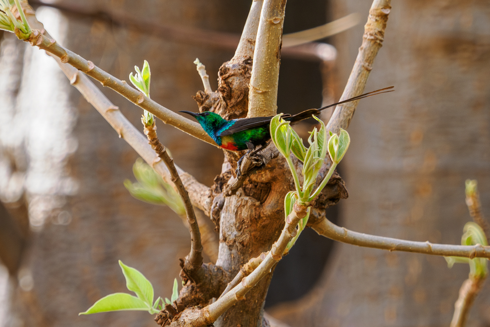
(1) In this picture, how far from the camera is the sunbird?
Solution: 33.7cm
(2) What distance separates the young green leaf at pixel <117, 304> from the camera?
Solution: 35.6cm
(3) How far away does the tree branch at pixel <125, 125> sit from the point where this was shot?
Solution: 41.6cm
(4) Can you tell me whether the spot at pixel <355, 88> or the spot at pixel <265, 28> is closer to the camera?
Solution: the spot at pixel <265, 28>
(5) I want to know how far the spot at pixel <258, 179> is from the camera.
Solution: 37.2cm
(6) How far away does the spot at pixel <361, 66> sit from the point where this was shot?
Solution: 42.0cm
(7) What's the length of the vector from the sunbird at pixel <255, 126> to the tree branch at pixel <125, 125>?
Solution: 13.3cm
